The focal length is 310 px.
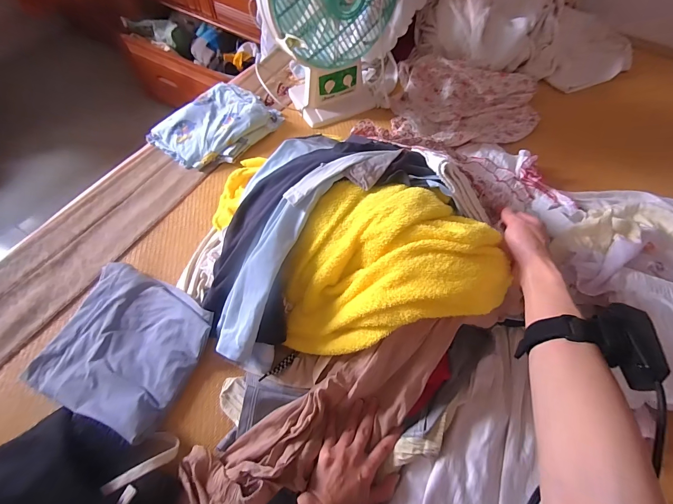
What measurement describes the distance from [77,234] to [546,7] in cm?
122.3

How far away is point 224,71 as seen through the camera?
3.758 feet

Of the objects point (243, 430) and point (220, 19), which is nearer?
point (243, 430)

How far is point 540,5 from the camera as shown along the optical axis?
2.601 ft

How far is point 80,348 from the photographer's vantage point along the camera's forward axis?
47.9cm

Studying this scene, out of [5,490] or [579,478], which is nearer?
[579,478]

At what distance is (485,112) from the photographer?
2.563 feet

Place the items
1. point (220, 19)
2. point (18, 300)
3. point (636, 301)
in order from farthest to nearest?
point (220, 19) → point (18, 300) → point (636, 301)

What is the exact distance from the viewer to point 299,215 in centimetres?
41.6

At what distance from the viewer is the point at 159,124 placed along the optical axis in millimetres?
710

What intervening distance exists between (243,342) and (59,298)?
0.37m

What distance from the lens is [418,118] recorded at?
0.72 meters

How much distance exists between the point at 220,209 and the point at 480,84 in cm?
69.1

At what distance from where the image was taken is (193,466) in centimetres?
39.9

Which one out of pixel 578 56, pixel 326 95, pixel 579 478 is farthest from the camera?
pixel 578 56

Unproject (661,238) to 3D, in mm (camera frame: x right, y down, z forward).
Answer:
(560, -23, 528)

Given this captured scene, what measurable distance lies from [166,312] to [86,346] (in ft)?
0.41

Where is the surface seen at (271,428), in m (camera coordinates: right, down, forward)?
(-0.091, 0.246, 0.427)

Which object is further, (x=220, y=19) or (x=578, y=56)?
(x=220, y=19)

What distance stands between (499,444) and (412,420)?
0.12 meters

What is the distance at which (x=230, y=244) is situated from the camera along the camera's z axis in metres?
0.47

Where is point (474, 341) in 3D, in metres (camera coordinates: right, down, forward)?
(0.210, 0.136, 0.467)

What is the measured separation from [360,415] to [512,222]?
34.3 cm
